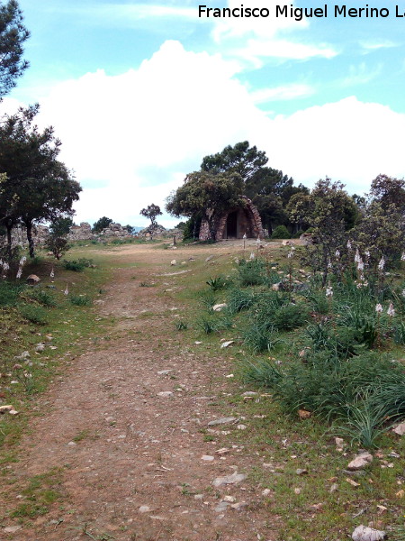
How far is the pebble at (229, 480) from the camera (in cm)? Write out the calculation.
Edges: (213, 485), (245, 475)
True size ≈ 31.5 cm
Apparent size = √((245 - 213)² + (485 - 475)²) = 34 px
Focal length ≈ 450 px
Distance = focal length · true size / apparent size = 450 · 31.5 / 34 = 416.9 cm
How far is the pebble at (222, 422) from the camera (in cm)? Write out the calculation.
Edges: (207, 423), (237, 419)
True size ≈ 36.9 cm
Apparent size = √((237 - 207)² + (423 - 419)²) = 30 px
Distance = focal length · true size / apparent size = 450 · 36.9 / 30 = 553.5 cm
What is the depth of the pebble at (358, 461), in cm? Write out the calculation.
Edges: (348, 470), (371, 454)
True size ≈ 26.0 cm
Apparent size = √((371 - 348)² + (470 - 454)²) = 28 px
Distance = focal length · true size / apparent size = 450 · 26.0 / 28 = 417.9 cm
